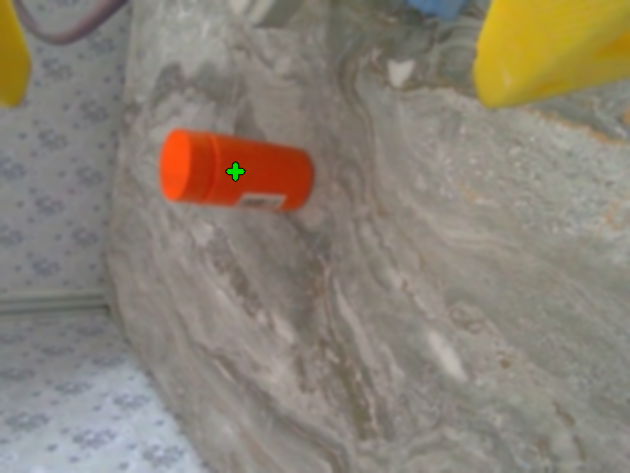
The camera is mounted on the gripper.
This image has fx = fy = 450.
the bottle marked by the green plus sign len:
11.8 cm.
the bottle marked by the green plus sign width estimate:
4.9 cm.
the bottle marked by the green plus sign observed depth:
31.5 cm.
